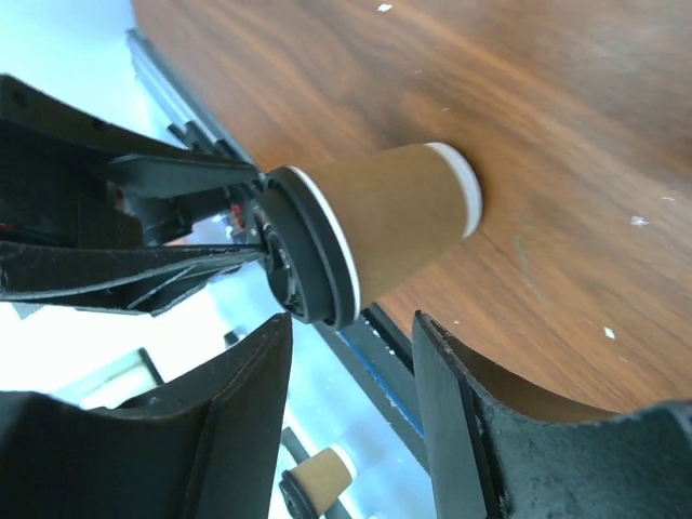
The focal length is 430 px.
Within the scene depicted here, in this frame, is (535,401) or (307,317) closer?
(535,401)

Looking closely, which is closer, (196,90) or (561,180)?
(561,180)

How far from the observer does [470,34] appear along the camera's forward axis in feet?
0.672

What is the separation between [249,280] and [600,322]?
547mm

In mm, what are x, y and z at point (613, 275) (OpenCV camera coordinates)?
(124, 4, 202)

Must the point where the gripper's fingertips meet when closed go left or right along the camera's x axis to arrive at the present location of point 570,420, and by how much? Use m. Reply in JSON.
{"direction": "right", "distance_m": 0.032}

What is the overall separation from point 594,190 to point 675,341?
7.8 centimetres

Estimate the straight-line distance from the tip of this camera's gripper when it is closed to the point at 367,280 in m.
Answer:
0.050

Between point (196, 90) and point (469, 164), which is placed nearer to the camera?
point (469, 164)

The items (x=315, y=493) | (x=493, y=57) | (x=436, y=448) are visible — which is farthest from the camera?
(x=315, y=493)

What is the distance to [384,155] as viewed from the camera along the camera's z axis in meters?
0.225

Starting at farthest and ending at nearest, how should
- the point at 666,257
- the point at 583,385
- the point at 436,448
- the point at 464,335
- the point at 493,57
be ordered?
1. the point at 464,335
2. the point at 583,385
3. the point at 493,57
4. the point at 666,257
5. the point at 436,448

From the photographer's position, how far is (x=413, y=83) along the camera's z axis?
0.246m

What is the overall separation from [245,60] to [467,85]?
250 mm

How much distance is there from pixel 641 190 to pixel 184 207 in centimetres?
46.0

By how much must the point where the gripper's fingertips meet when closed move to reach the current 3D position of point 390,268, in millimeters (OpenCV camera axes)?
(19, -17, 56)

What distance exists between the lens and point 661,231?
0.177m

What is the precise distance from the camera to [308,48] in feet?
1.011

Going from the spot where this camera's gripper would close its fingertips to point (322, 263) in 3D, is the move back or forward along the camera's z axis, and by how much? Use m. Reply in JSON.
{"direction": "forward", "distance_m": 0.041}

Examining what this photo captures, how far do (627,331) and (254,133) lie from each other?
0.375 metres

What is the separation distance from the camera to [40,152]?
0.197 metres

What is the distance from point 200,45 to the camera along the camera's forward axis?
45.1cm

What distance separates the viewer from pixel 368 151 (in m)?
0.307

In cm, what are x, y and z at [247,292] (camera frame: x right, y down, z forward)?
(-18.1, 4.4, 71.6)

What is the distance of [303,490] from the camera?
61.2 centimetres

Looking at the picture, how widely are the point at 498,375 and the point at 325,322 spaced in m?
0.140

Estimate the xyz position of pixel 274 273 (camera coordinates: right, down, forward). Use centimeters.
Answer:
(-4.5, 0.4, 23.7)
